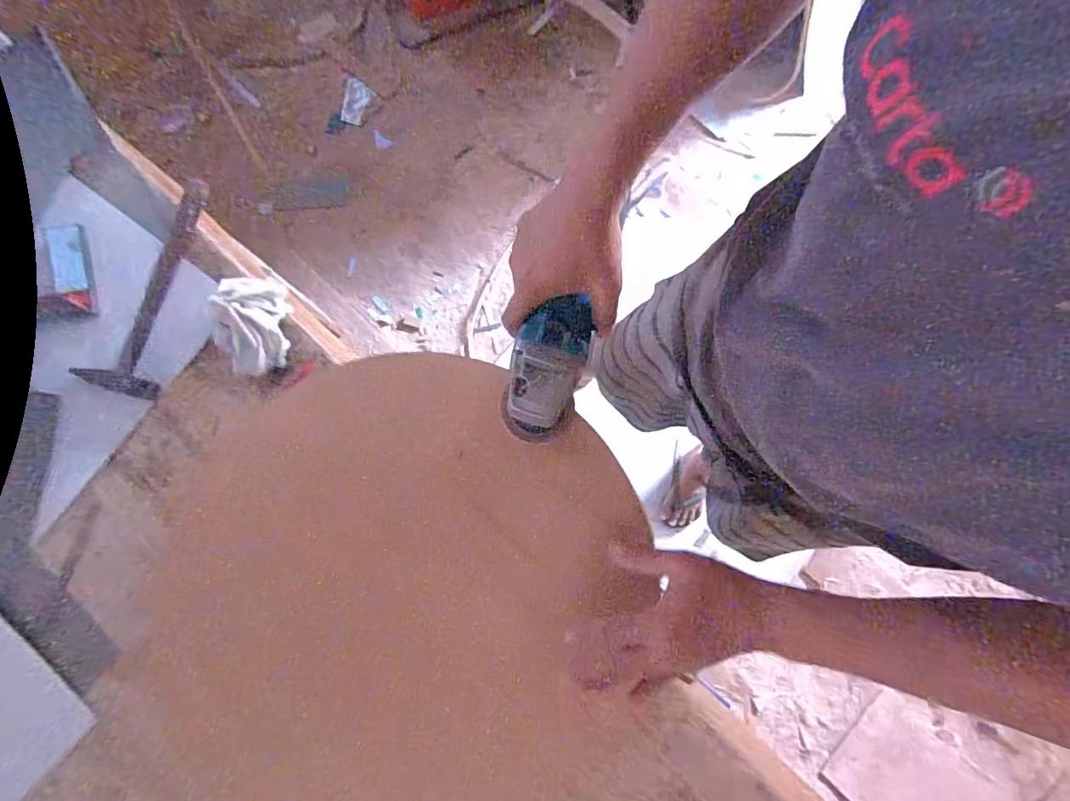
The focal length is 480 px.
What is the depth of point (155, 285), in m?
0.577
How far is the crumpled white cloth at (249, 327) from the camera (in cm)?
55.4
